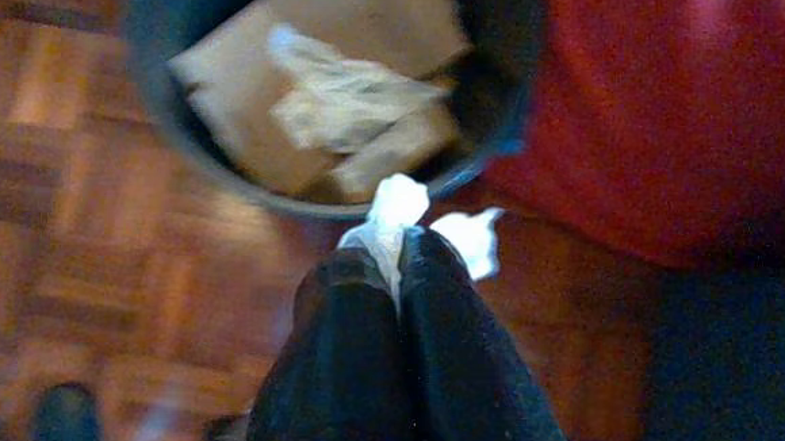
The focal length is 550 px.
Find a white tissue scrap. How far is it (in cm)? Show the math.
Location: (344, 99)
Edges: (324, 146), (359, 61)
Size in pixels = sqrt((359 - 324)**2 + (146 - 61)**2) = 92 px
Real size ~ 8.7 cm
Distance from the camera = focal length * real size / size in pixels = 550 * 8.7 / 92 = 52.0 cm
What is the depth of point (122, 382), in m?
0.625
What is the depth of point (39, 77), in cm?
64.3
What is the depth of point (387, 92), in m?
0.505
